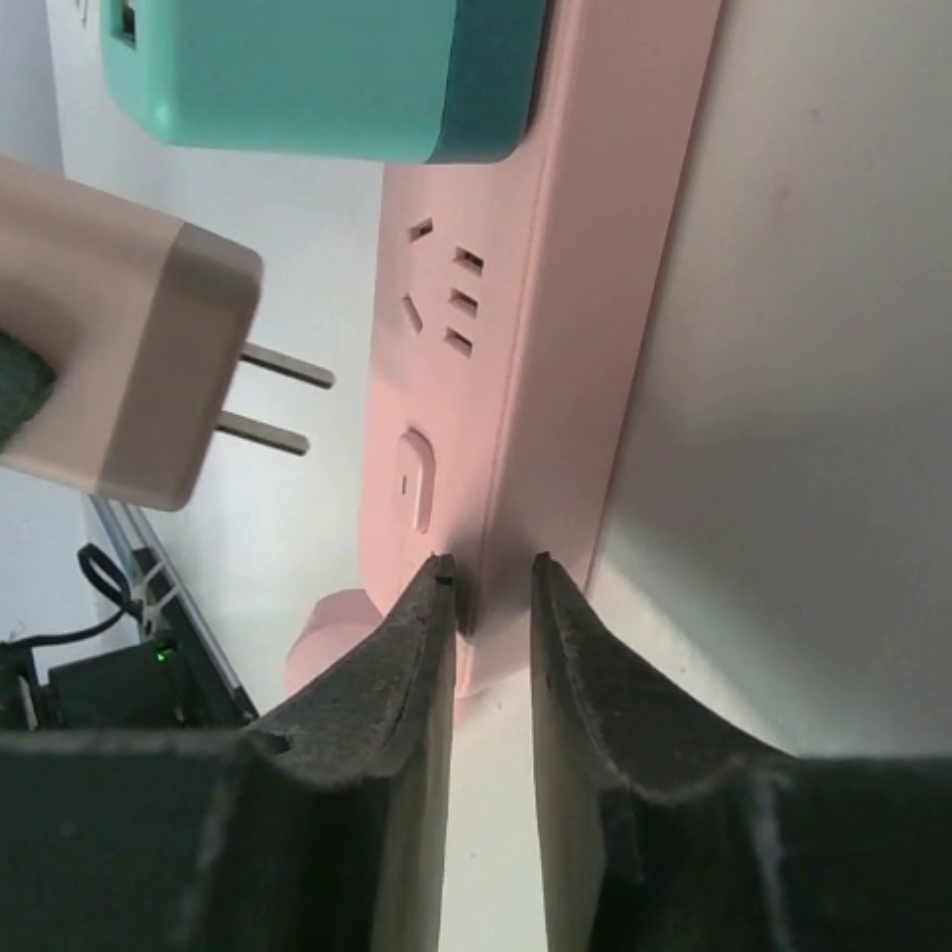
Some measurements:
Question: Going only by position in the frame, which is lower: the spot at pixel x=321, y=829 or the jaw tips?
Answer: The spot at pixel x=321, y=829 is lower in the frame.

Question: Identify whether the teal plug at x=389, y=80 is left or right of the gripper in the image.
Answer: Left, judging by the image.

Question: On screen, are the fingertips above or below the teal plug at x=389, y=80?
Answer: In the picture, the fingertips are below the teal plug at x=389, y=80.

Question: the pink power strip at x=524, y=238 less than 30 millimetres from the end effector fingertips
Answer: No.

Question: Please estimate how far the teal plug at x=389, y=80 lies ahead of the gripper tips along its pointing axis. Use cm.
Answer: Still 1.2 centimetres.

